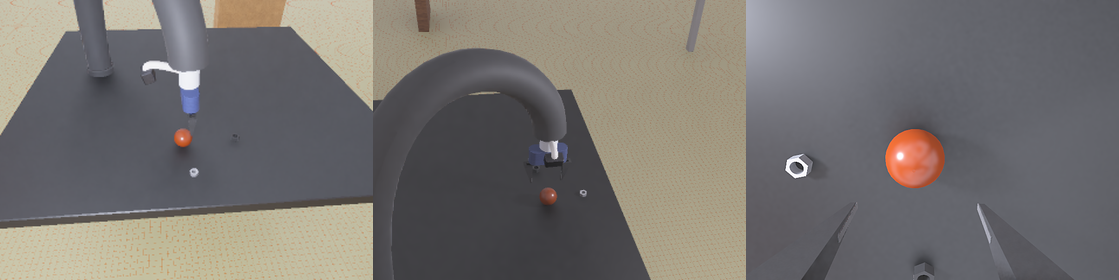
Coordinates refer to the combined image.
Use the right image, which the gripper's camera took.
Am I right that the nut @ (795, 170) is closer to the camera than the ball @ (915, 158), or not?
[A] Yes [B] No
B
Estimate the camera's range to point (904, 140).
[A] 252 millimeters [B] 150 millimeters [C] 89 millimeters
B
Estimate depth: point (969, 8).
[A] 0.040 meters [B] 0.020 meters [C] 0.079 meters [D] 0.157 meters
D
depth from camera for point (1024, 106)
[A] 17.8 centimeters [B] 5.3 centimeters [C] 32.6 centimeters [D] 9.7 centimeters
A
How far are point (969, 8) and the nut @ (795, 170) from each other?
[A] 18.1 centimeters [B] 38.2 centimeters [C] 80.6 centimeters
A
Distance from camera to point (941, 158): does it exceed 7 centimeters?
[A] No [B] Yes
B
